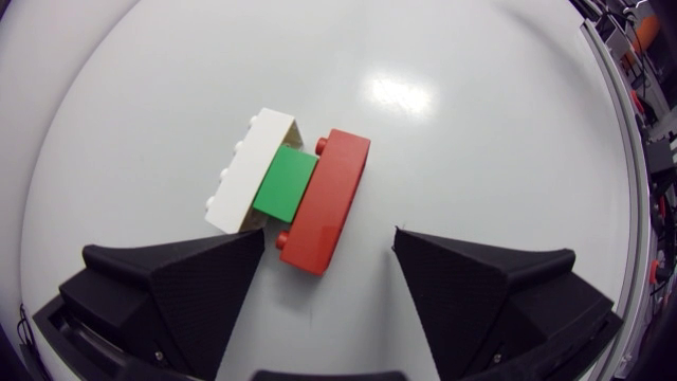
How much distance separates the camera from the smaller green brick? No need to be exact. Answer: 4 inches
